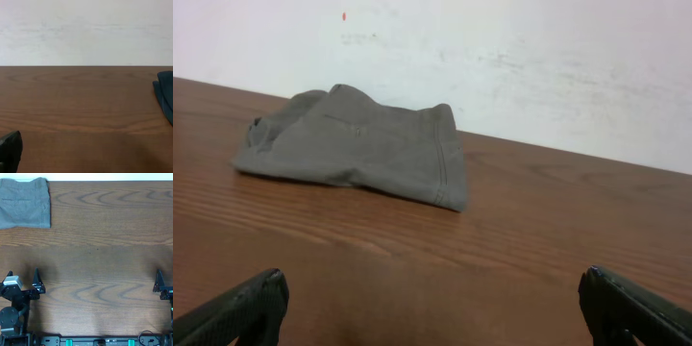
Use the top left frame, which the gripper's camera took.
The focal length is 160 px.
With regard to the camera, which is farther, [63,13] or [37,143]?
[63,13]

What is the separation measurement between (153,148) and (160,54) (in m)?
0.391

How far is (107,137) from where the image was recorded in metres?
0.311

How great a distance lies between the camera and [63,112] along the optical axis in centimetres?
38.4

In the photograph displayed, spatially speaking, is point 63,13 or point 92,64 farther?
point 92,64

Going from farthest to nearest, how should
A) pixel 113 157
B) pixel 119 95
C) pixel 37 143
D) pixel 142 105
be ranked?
pixel 119 95
pixel 142 105
pixel 37 143
pixel 113 157

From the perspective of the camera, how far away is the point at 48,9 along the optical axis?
0.520m

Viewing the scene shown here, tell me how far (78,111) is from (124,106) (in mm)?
117

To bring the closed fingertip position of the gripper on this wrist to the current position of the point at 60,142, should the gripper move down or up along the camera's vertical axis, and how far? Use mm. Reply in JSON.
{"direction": "down", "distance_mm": 75}

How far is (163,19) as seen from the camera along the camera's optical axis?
0.495 metres

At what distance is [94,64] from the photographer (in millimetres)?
604

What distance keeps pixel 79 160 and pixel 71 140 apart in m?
0.046

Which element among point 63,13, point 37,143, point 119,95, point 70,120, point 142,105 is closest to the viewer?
point 37,143

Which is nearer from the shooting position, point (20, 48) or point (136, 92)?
point (136, 92)

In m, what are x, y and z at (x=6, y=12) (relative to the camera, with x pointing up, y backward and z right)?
(0.251, -0.541, -0.269)

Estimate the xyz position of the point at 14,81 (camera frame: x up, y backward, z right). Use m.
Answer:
(0.017, -0.533, -0.237)

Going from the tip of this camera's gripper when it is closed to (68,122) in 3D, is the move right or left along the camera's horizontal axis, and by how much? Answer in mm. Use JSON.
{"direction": "left", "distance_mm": 45}

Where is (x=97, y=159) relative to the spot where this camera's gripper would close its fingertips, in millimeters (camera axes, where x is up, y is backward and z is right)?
(-94, -177, 13)

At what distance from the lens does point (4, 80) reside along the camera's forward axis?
54.7cm

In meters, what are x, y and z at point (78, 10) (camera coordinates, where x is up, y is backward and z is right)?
(0.250, -0.511, -0.025)

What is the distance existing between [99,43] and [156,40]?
20.2cm

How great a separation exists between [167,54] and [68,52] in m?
0.365

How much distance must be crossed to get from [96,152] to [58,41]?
421 mm

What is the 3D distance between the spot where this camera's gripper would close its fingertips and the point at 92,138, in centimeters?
22.9

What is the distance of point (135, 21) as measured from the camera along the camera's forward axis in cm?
50.8

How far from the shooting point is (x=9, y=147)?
0.294ft

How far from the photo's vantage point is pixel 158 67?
1.882 feet
